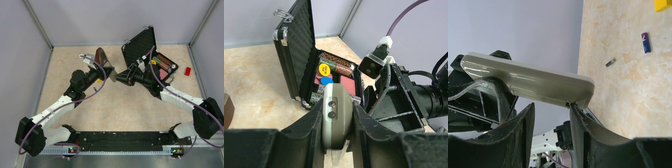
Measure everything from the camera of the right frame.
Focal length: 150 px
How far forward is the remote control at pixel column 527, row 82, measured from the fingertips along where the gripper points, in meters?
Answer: 0.011 m
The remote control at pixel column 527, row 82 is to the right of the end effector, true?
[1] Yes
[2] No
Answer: [2]
